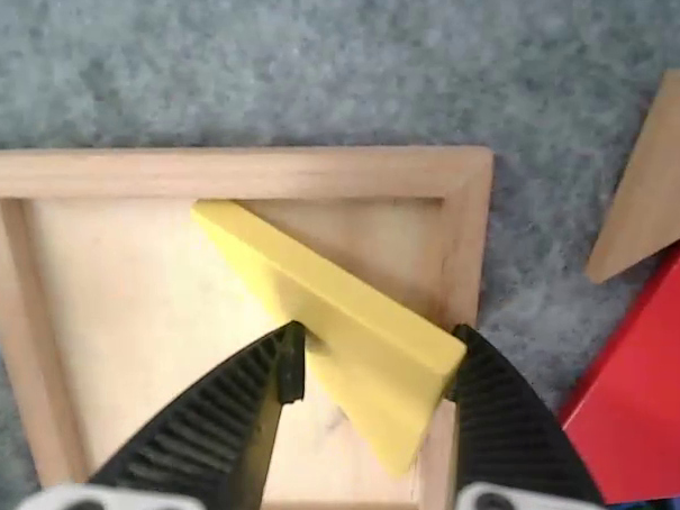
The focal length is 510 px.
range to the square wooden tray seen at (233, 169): 0.11 m
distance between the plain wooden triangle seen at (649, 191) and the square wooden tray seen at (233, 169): 0.09 m
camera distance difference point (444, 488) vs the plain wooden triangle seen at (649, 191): 0.03 m
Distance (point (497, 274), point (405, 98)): 0.05 m
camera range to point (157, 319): 0.14 m
